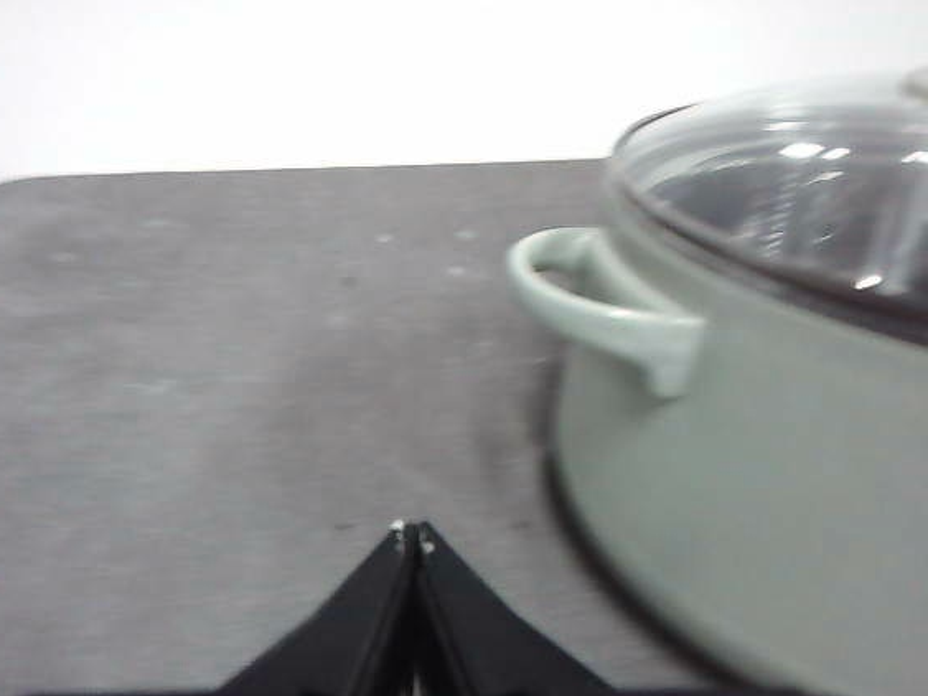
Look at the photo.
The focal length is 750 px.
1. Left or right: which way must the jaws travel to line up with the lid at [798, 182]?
right
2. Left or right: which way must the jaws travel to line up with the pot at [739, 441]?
right
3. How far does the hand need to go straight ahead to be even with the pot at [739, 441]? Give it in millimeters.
roughly 68 mm
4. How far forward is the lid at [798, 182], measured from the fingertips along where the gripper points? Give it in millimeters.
roughly 222 mm
